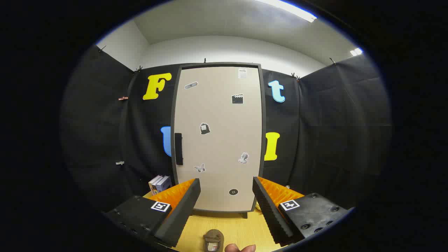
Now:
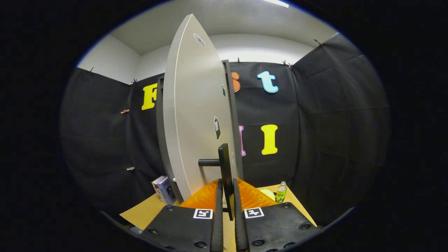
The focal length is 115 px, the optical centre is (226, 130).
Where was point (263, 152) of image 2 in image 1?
[265, 158]
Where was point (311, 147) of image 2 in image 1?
[307, 156]
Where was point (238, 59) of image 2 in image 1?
hidden
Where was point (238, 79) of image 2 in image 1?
hidden
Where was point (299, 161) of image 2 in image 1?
[294, 168]
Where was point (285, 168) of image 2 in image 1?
[281, 173]
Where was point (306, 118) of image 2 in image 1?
[305, 129]
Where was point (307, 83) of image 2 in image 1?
[311, 98]
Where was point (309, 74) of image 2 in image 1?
[314, 90]
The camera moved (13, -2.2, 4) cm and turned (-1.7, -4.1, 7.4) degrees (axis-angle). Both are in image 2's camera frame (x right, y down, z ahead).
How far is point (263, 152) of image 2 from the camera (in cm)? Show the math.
Same point in image 1: (265, 158)
Lens distortion: too large to triangulate
Depth ≈ 96.0 cm
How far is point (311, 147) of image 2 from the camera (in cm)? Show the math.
Same point in image 1: (307, 156)
Lens distortion: too large to triangulate
Depth ≈ 82.5 cm
